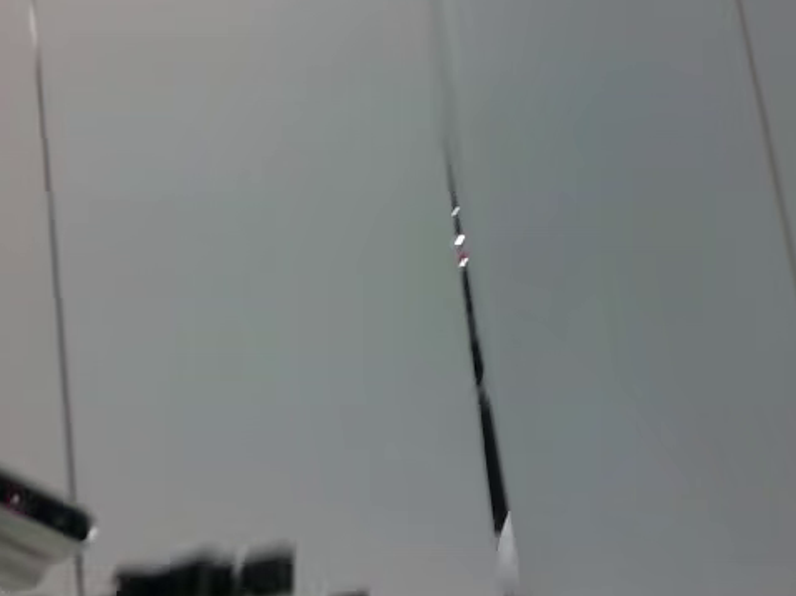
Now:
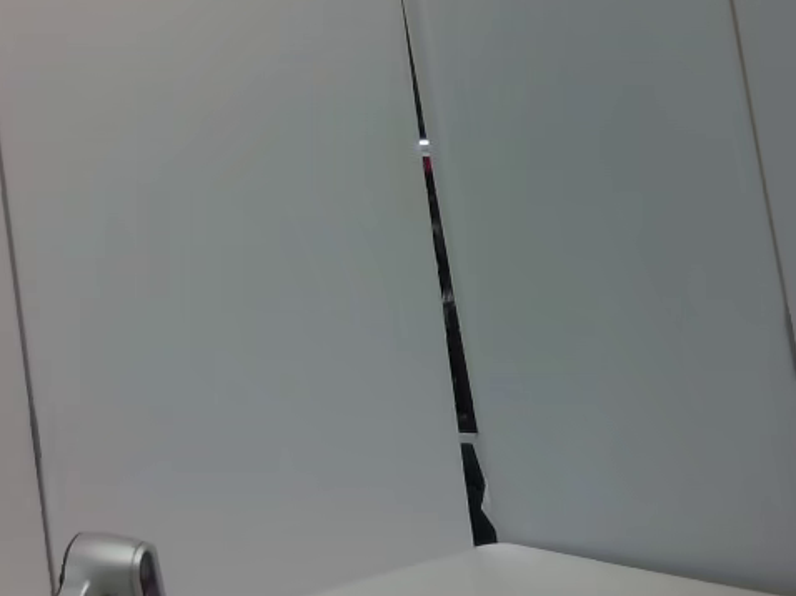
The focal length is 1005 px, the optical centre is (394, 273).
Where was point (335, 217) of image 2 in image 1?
[376, 316]
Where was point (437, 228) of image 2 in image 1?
[475, 330]
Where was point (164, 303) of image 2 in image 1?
[206, 399]
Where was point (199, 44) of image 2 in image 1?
[251, 148]
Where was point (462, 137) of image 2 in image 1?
[502, 241]
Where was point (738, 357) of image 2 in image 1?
[780, 474]
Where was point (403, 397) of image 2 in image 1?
[439, 499]
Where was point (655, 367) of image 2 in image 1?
[695, 480]
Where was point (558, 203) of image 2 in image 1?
[598, 311]
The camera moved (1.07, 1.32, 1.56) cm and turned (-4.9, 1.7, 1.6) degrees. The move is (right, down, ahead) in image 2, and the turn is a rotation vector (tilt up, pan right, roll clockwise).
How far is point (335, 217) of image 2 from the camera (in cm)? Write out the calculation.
In image 1: (376, 316)
Lens distortion: small
Corrected for the turn = (376, 316) rotated by (4.9, -1.7, -1.6) degrees = (346, 231)
Disparity in y = 231 - 217 = 14 px
Pixels from centre = 231 - 273 = -42 px
Depth = (focal length × move down - pixels from centre × move ahead) / disparity = (1005 × 1.32 - (-42) × 1.56) / 14 = (1326.6 - (-65.52)) / 14 = 1392.12 / 14 = 99.4 cm
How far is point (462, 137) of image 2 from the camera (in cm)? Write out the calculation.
In image 1: (502, 241)
Lens distortion: small
Corrected for the turn = (502, 241) rotated by (4.9, -1.7, -1.6) degrees = (470, 152)
Disparity in y = 152 - 137 = 15 px
Pixels from centre = 152 - 273 = -121 px
Depth = (focal length × move down - pixels from centre × move ahead) / disparity = (1005 × 1.32 - (-121) × 1.56) / 15 = (1326.6 - (-188.76)) / 15 = 1515.36 / 15 = 101.0 cm
